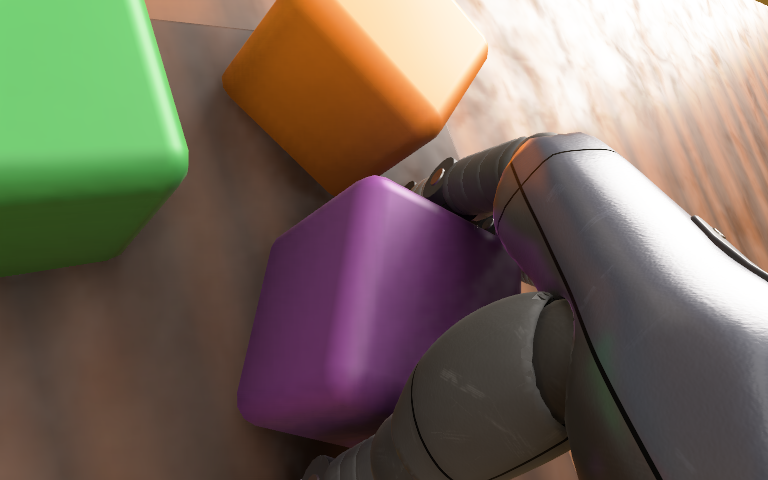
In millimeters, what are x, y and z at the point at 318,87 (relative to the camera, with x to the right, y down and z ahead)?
(-21, -49, 184)

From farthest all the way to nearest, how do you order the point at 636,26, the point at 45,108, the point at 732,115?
1. the point at 732,115
2. the point at 636,26
3. the point at 45,108

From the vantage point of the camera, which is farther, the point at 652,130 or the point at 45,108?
the point at 652,130

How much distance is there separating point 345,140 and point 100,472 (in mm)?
120

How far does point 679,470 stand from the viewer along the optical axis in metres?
0.07

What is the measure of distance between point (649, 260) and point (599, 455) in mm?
31

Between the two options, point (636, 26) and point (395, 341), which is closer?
point (395, 341)

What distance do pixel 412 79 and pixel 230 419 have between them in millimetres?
116

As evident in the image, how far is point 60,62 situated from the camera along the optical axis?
0.369 feet

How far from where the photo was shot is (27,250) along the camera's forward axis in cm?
13.2

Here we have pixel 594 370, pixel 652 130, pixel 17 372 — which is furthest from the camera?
pixel 652 130

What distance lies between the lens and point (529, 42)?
1.213ft

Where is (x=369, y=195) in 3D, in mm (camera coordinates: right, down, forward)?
(-4, -12, 154)

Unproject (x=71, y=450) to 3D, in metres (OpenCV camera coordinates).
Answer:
(-0.077, 0.052, 0.141)

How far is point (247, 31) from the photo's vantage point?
0.719 ft

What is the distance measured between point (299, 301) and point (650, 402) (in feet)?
0.34

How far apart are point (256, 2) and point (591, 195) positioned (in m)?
0.18

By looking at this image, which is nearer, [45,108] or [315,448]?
[45,108]

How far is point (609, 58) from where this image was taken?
1.440ft

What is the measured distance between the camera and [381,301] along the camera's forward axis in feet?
0.46

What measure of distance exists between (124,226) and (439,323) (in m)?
0.08

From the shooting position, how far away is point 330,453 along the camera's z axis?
18.3 cm

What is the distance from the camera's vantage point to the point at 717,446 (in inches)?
2.63
